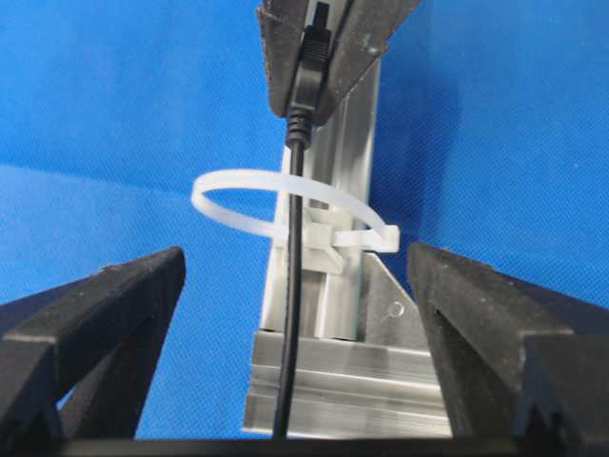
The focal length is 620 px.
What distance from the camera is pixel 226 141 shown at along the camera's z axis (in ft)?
0.79

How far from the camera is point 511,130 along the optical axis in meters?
0.24

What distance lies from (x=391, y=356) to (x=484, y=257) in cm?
6.2

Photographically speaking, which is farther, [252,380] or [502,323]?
[252,380]

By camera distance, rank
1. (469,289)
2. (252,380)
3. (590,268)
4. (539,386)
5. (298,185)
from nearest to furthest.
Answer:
(539,386)
(469,289)
(298,185)
(252,380)
(590,268)

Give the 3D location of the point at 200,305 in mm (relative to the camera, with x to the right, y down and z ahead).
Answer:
(-36, 24, 220)

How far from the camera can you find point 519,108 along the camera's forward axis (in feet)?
0.80

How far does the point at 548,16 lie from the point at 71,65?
19.7 centimetres

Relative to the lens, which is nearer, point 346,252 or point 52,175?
point 346,252

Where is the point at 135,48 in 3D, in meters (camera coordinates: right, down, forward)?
(-0.067, -0.077, 0.252)

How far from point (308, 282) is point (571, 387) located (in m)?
0.12

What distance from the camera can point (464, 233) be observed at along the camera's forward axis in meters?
0.23

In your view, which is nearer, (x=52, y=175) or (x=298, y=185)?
(x=298, y=185)

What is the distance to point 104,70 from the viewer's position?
0.25m

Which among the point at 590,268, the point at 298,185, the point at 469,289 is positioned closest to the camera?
the point at 469,289

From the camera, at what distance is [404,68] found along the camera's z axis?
0.25 metres

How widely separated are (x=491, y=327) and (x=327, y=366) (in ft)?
0.31

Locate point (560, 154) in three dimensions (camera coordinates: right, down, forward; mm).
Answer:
(100, -32, 239)

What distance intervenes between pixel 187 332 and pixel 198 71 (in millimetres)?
105

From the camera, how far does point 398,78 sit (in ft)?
0.82

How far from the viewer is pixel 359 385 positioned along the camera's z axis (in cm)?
18.8

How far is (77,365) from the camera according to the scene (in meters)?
0.09

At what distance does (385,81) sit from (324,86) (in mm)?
87
